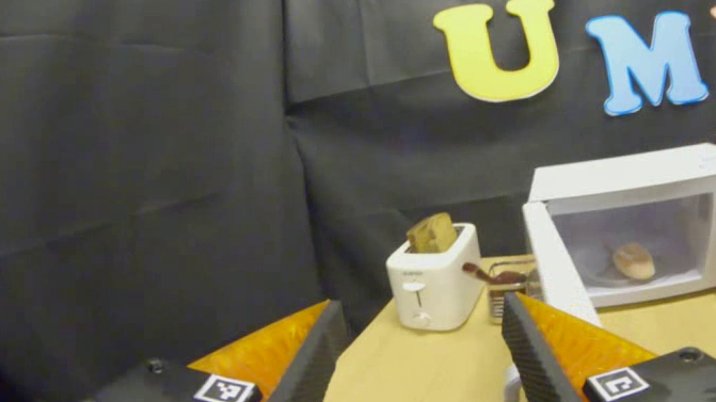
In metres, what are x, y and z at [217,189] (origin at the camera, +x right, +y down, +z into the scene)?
(-0.337, -0.020, 0.768)

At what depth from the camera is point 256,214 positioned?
0.851 m

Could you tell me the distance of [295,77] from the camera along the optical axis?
95.5cm

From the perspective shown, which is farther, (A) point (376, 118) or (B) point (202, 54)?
(A) point (376, 118)

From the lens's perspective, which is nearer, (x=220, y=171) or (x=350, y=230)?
(x=220, y=171)

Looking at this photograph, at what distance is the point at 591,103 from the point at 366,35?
0.667 metres

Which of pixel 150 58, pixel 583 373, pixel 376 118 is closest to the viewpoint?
pixel 583 373

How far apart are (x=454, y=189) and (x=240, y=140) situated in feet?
1.857

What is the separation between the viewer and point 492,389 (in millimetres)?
393

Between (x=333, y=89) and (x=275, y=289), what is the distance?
2.121 feet

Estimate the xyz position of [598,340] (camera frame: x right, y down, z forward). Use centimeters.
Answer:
(7.8, 6.1, 8.8)

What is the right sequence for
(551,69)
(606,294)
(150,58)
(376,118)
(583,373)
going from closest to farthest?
(583,373) → (606,294) → (150,58) → (551,69) → (376,118)

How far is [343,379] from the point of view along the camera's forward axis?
497 mm

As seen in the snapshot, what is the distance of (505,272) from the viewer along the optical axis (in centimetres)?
55.9

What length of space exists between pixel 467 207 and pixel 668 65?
2.374 ft

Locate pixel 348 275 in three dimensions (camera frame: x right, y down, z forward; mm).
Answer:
(-35, 264, 1040)

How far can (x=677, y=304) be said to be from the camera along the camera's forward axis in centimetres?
36.5

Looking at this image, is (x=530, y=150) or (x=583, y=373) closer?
(x=583, y=373)

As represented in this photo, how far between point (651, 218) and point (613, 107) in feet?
1.368

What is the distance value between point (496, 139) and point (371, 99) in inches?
14.07

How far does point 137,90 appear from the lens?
0.598m

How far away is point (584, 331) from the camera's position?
97 mm

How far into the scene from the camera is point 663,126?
595mm
